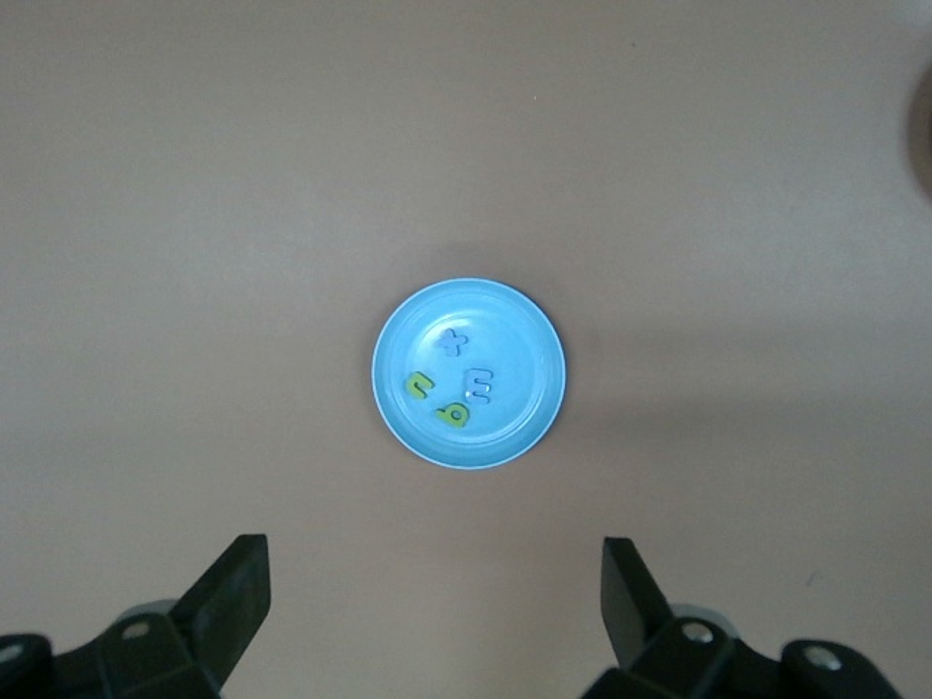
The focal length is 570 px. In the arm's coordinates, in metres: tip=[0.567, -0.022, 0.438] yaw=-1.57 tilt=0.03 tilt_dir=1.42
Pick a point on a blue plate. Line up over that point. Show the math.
Blue plate: at (468, 363)
Where the gripper would land: (474, 379)
Offset right in the picture: about -0.007 m
Offset up in the picture: about 0.017 m
Picture right, in the arm's axes = (cos(yaw), sin(yaw)) = (cos(-1.57), sin(-1.57)) = (0.001, -1.000)
Picture up, in the arm's axes = (-sin(yaw), cos(yaw)) = (1.000, 0.001)
Move = offset right * picture right + offset up * picture up = -0.007 * (0.001, -1.000) + 0.017 * (1.000, 0.001) = (0.017, 0.007) m
Goal = tip + move = (0.567, -0.022) + (0.017, 0.007) = (0.584, -0.015) m
Distance to move = sqrt(0.017^2 + 0.007^2) = 0.018 m
Lined up already (within 0.02 m)? 0.018 < 0.02, so yes
